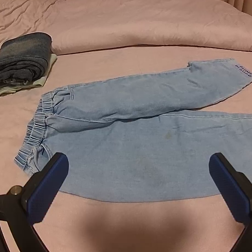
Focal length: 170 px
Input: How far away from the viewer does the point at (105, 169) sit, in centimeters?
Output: 30
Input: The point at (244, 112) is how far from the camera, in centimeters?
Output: 36
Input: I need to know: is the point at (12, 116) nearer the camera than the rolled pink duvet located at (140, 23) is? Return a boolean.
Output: True
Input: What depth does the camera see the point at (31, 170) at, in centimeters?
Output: 29
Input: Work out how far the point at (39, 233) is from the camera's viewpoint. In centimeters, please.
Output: 22
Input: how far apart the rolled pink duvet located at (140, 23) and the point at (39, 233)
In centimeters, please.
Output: 70
